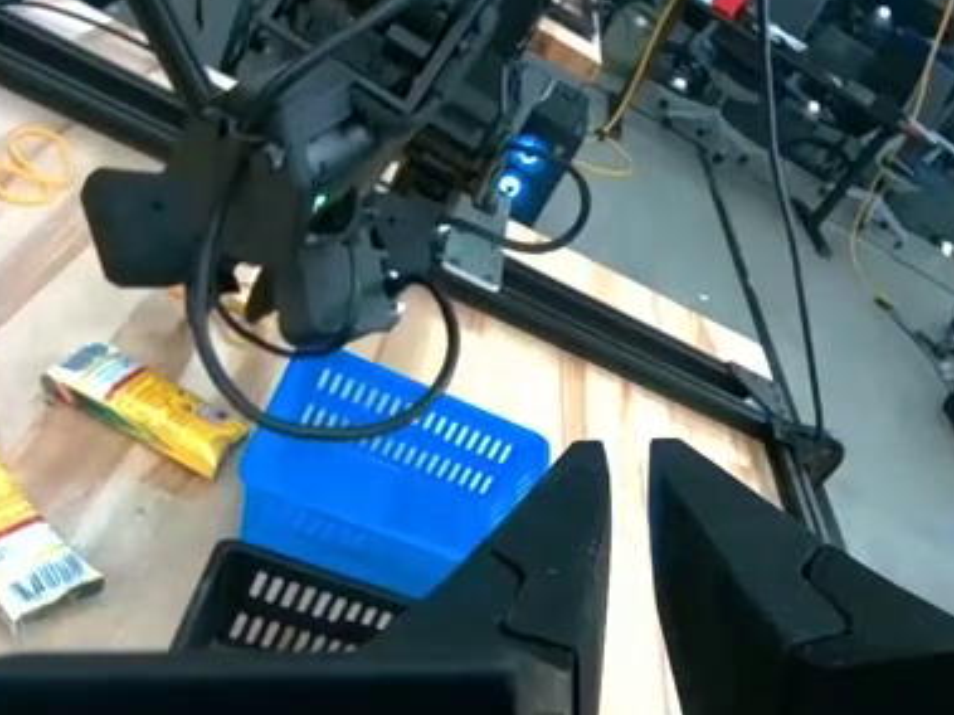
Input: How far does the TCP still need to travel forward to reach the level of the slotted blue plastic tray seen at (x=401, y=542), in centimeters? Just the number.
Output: 21.8
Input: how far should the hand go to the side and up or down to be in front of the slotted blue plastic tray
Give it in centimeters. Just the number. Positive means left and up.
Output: (8.6, -15.7)
